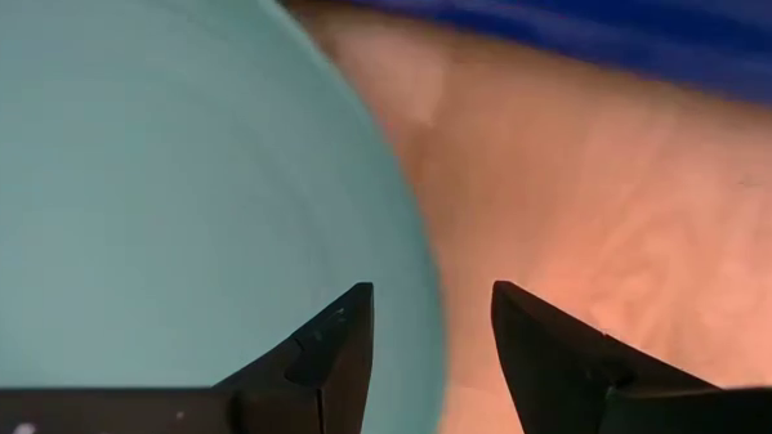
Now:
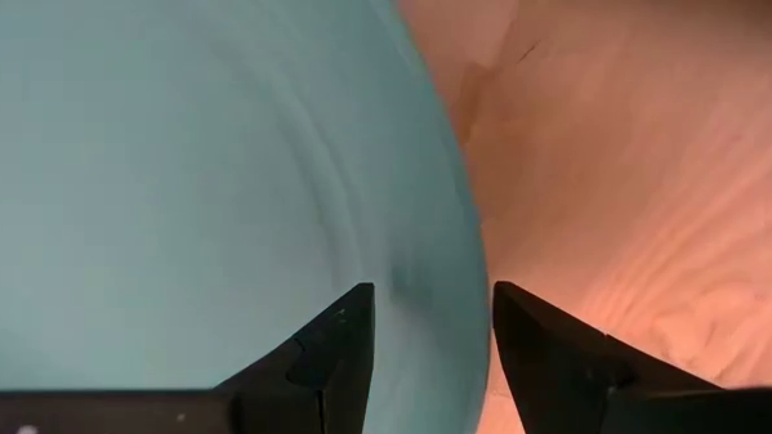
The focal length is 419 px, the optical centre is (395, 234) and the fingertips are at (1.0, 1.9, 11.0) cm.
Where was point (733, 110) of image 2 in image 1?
[601, 146]
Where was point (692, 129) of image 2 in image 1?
[577, 159]
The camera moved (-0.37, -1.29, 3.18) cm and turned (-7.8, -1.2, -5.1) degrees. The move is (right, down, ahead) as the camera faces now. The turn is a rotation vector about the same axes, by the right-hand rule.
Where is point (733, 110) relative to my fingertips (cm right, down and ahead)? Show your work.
In image 1: (601, 146)
Lens distortion: small
Without the rotation = (601, 146) rotated by (7.8, 1.2, 5.1) degrees = (630, 103)
Parallax in x = 630 - 733 = -103 px
Pixels from centre = 630 - 395 = 235 px
Depth = (focal length * move right - pixels from centre * move ahead) / parallax = (419 * (-0.37) - 235 * 3.18) / (-103) = (-155.03 - 747.3) / (-103) = -902.33 / (-103) = 8.8 cm
Right of the camera = (x - centre x) * depth / focal length = (733 - 395) * 8.8 / 419 = 7.1 cm
Down from the camera = (y - centre y) * depth / focal length = (110 - 234) * 8.8 / 419 = -2.6 cm
Offset = (right, down, depth) - fingertips = (7.1, -2.6, 8.8) - (1.0, 1.9, 11.0) = (6.1, -4.5, -2.2) cm
Would closing now pinch that exact spot? no
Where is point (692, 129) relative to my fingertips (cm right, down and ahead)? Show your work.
In image 1: (577, 159)
Lens distortion: small
Without the rotation = (577, 159) rotated by (7.8, 1.2, 5.1) degrees = (602, 115)
Parallax in x = 602 - 692 = -90 px
Pixels from centre = 602 - 395 = 207 px
Depth = (focal length * move right - pixels from centre * move ahead) / parallax = (419 * (-0.37) - 207 * 3.18) / (-90) = (-155.03 - 658.26) / (-90) = -813.29 / (-90) = 9.0 cm
Right of the camera = (x - centre x) * depth / focal length = (692 - 395) * 9.0 / 419 = 6.4 cm
Down from the camera = (y - centre y) * depth / focal length = (129 - 234) * 9.0 / 419 = -2.3 cm
Offset = (right, down, depth) - fingertips = (6.4, -2.3, 9.0) - (1.0, 1.9, 11.0) = (5.4, -4.2, -2.0) cm
Would closing now pinch that exact spot? no
